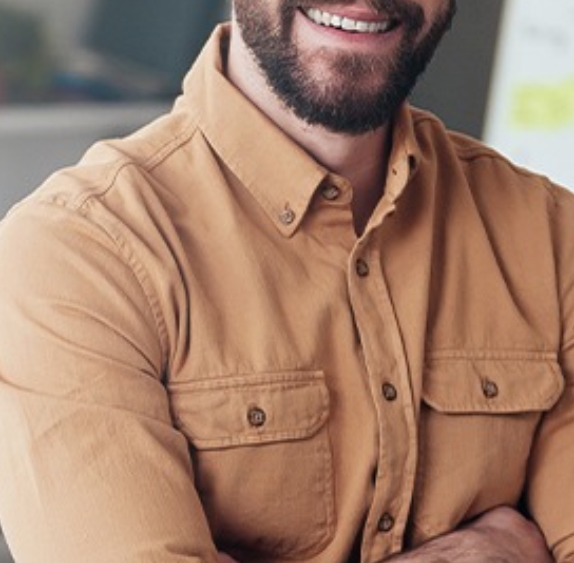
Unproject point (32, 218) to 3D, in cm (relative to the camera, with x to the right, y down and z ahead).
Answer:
(-18, -5, 174)

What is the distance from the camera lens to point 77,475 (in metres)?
1.66

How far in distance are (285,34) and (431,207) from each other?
19cm

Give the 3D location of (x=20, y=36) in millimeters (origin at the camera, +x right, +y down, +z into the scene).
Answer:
(-584, -536, 5258)

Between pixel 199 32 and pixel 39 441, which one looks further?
pixel 199 32

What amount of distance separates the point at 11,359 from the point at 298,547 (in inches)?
10.3

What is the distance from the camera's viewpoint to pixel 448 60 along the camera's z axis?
5425 millimetres

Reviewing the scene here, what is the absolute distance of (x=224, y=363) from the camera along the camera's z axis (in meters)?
1.75

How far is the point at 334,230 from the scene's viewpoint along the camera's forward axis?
6.06ft

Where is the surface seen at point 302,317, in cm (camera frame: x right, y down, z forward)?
(1, 3, 180)

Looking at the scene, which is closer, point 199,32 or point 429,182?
point 429,182

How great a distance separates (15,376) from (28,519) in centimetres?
10

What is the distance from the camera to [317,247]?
184 cm

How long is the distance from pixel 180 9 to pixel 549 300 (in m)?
3.52

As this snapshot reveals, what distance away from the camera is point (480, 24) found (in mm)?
5389

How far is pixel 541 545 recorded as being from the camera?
1.84 metres

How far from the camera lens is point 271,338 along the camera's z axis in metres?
1.77

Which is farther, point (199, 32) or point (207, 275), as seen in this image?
point (199, 32)

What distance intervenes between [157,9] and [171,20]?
64 mm

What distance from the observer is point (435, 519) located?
72.0 inches

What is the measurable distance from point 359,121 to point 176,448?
316mm
